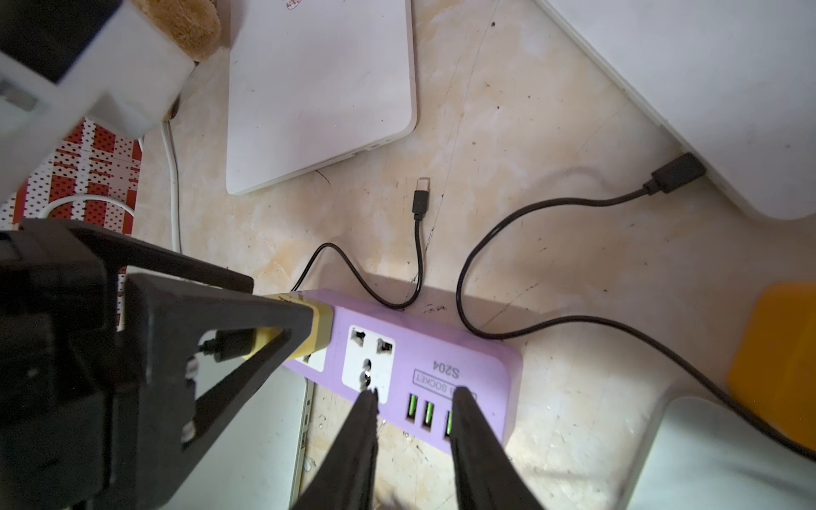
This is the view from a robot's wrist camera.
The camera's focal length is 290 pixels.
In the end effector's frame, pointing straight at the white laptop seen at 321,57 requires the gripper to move up.
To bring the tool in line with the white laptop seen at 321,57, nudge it left.
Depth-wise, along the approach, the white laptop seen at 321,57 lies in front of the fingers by 20.7cm.
